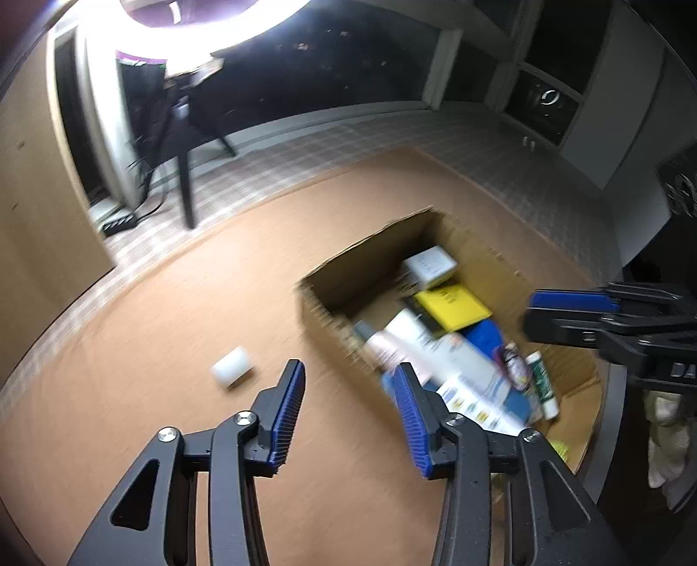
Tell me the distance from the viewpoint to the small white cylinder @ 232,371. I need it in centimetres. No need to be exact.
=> I'd estimate 19 cm.
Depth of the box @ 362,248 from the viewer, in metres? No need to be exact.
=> Around 0.21 m.
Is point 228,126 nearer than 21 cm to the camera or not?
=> No.
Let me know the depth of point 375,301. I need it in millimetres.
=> Close to 249 mm.
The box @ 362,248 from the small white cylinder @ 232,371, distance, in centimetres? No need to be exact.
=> Somewhere around 14 cm.
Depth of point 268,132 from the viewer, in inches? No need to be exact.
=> 17 in, roughly.
